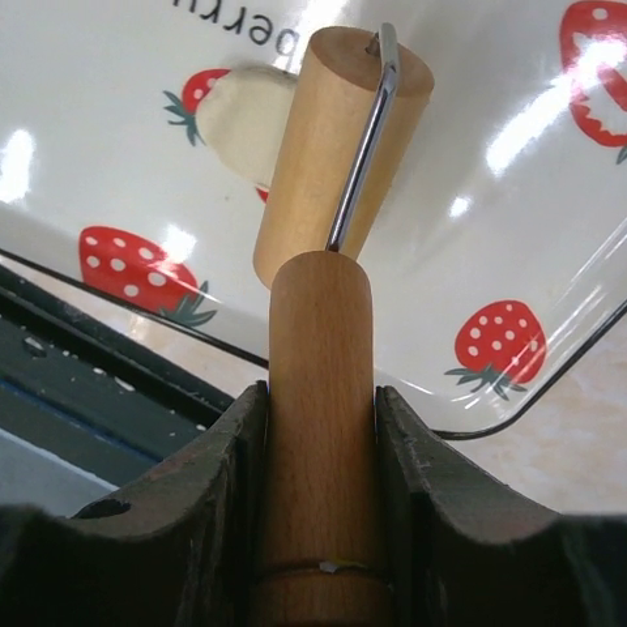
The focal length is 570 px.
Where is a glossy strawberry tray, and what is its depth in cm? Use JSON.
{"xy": [618, 111], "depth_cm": 21.7}
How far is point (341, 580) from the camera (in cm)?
9.9
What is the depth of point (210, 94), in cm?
23.9
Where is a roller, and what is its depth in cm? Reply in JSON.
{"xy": [321, 581], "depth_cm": 9.9}
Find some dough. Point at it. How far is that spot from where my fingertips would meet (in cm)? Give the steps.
Where the fingertips would meet: at (325, 395), depth ≈ 14.9 cm
Dough: at (244, 105), depth ≈ 23.8 cm
Ahead = object depth - fingertip depth = 23.8 - 14.9 = 8.9 cm
Right of the fingertips ≈ -3.6 cm
Down from the fingertips ≈ -11.0 cm
Distance = sqrt(ahead^2 + right^2 + down^2) = sqrt(8.9^2 + (-3.6)^2 + (-11.0)^2) = 14.6 cm
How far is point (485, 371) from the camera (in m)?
0.313
